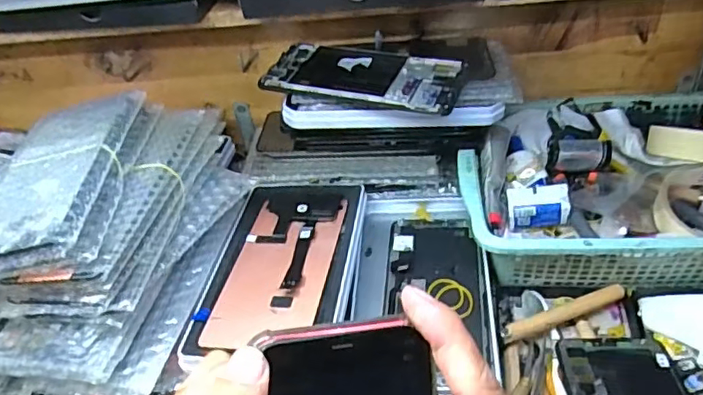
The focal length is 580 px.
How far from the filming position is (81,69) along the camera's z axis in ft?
1.81

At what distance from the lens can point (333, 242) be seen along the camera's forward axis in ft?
1.43

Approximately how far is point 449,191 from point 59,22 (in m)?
0.34

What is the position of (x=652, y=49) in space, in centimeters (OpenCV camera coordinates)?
(25.7, -12.7, 49.0)

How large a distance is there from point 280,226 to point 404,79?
0.15 m

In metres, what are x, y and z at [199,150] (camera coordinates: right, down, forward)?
(-0.112, -0.034, 0.432)

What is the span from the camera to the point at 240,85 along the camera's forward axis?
21.52 inches

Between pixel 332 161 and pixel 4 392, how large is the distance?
294mm

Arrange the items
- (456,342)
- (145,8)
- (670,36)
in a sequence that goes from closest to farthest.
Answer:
(456,342) → (145,8) → (670,36)

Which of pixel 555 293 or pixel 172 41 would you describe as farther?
pixel 172 41

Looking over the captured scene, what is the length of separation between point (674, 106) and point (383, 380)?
41.8 centimetres

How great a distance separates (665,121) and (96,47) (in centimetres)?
51.1

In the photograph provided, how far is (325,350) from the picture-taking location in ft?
0.76

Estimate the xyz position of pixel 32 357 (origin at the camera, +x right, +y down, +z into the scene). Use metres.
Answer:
(-0.194, 0.097, 0.356)

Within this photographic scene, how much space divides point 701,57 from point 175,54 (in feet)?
1.51

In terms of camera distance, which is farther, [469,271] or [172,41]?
[172,41]

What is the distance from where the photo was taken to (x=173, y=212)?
0.40 metres

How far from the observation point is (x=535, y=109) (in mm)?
525

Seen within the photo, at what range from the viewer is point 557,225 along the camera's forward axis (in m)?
0.46

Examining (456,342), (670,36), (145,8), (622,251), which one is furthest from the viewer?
(670,36)

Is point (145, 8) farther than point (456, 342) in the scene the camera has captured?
Yes

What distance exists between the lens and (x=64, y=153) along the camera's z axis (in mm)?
386

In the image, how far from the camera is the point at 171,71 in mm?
544
